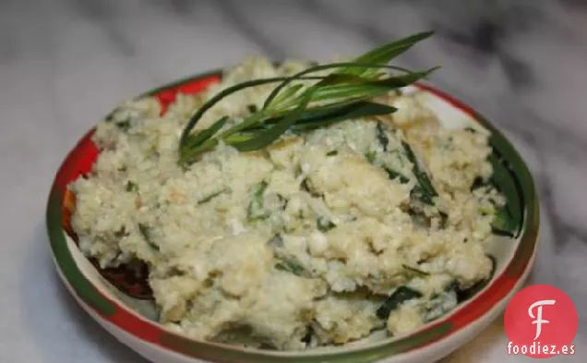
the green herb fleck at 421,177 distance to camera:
36.1 centimetres
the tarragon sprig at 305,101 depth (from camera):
35.6 centimetres
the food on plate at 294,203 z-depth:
34.6 centimetres
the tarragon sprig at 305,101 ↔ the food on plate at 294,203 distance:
3.2 centimetres
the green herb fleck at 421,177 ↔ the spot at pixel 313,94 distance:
4.1 centimetres
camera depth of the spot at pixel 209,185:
35.4 centimetres
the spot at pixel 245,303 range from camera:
32.7 centimetres
